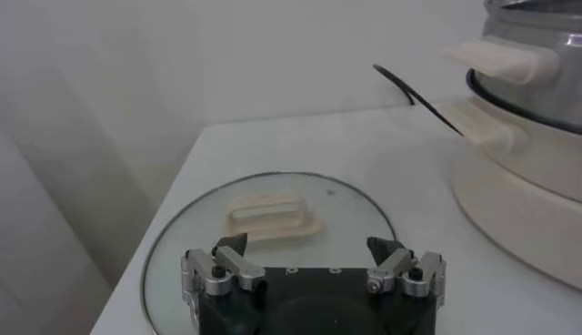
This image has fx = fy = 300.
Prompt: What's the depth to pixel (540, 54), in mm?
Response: Approx. 216 millimeters.

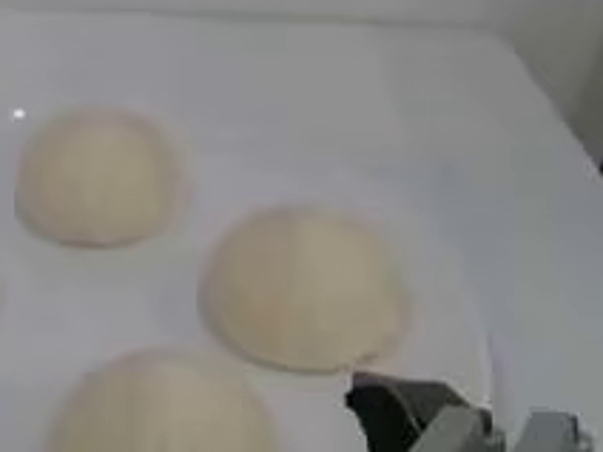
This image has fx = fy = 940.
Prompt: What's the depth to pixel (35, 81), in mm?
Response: Approx. 579 millimeters.

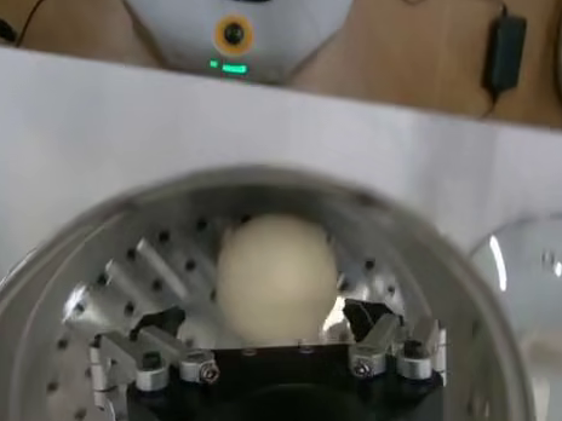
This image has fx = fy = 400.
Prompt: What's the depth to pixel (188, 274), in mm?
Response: Approx. 246 millimeters.

